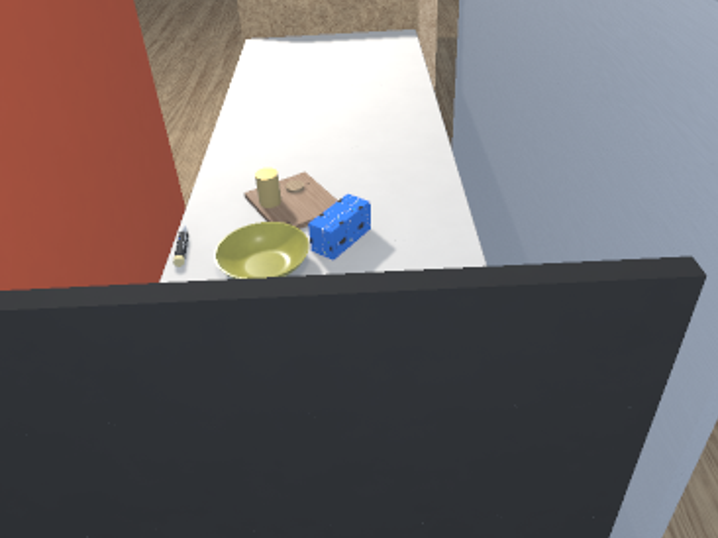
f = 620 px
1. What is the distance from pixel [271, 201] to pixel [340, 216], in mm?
roughly 176mm
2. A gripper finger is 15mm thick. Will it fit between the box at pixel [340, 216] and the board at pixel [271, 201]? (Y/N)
Y
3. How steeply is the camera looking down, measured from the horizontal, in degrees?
roughly 39°
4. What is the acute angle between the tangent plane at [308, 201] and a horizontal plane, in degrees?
roughly 1°
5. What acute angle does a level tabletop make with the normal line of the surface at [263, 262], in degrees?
roughly 90°
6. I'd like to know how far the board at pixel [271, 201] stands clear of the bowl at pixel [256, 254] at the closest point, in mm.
roughly 18mm
